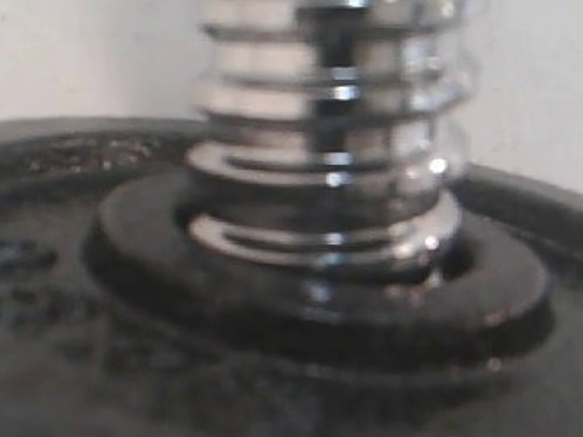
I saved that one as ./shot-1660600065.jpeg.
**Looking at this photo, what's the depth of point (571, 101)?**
12.9 cm

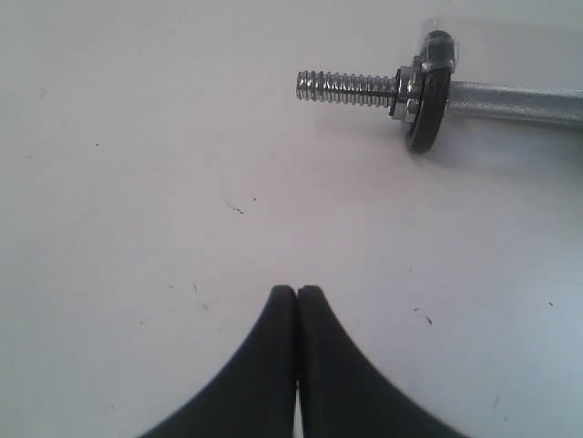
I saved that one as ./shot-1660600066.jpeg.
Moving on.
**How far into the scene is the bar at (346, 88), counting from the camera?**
35.5 cm

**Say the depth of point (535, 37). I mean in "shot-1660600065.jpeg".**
12.6 cm

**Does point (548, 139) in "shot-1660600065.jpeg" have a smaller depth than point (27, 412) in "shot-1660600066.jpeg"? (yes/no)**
Yes

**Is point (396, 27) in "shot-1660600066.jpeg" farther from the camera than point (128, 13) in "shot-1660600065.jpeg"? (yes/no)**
Yes

